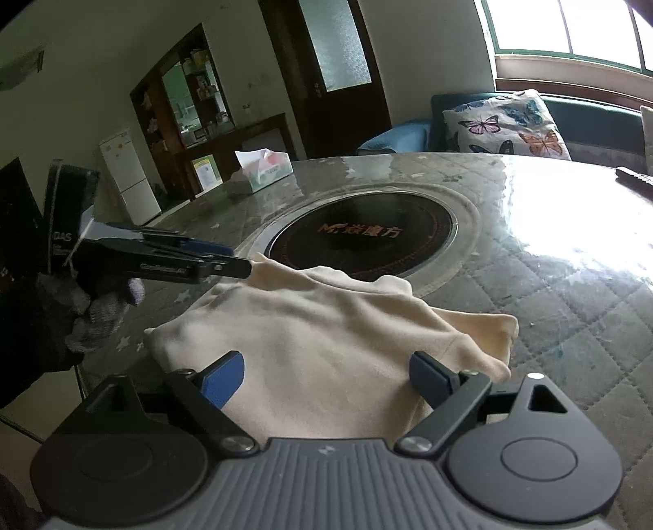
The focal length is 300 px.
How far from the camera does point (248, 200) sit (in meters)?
0.605

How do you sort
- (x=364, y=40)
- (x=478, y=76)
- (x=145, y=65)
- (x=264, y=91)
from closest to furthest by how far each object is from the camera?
(x=478, y=76)
(x=364, y=40)
(x=264, y=91)
(x=145, y=65)

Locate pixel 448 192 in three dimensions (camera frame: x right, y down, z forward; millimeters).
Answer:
(174, -129, 393)

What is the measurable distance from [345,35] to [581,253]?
2652 millimetres

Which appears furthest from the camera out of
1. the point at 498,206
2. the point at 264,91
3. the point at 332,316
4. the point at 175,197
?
the point at 175,197

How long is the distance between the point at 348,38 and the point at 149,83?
3.225 meters

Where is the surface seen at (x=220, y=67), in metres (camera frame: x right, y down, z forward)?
(-1.072, -2.202, 2.364)

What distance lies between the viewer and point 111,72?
3018 mm

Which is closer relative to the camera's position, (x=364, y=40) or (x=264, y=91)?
(x=364, y=40)

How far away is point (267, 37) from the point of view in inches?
76.40

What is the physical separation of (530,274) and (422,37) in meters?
2.019

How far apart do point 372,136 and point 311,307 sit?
92.94 inches

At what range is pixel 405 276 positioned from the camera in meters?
0.271

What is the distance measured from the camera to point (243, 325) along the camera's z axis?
23.8 cm

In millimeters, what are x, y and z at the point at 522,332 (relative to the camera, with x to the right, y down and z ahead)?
(137, 35, 179)

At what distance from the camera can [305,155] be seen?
8.481 feet

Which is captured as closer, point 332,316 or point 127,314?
point 332,316

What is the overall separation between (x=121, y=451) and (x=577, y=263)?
324mm

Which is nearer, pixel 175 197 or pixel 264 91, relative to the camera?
pixel 264 91

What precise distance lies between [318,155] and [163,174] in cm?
317.6

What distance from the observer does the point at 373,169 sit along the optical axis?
0.556 meters

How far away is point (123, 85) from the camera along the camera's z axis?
10.781 ft

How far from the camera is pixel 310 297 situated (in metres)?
0.246
